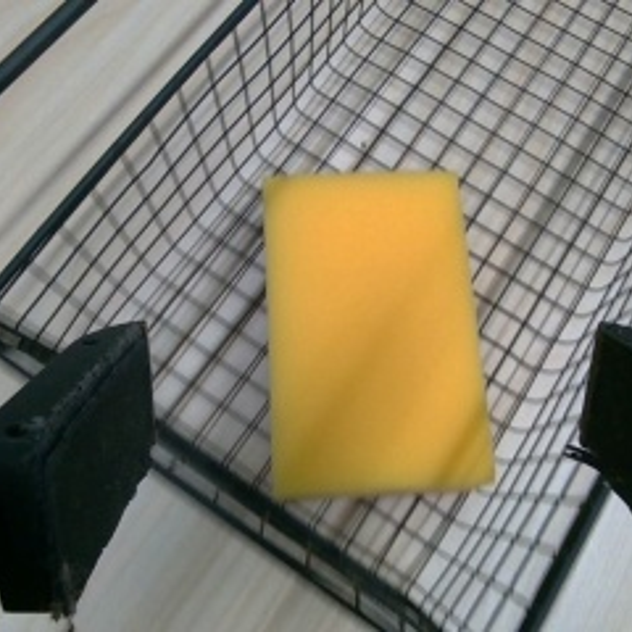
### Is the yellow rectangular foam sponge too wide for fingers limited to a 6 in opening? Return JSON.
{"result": false}

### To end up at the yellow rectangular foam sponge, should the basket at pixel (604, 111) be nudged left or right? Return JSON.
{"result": "left"}

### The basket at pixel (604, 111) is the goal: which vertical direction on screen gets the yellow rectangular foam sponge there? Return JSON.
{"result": "up"}

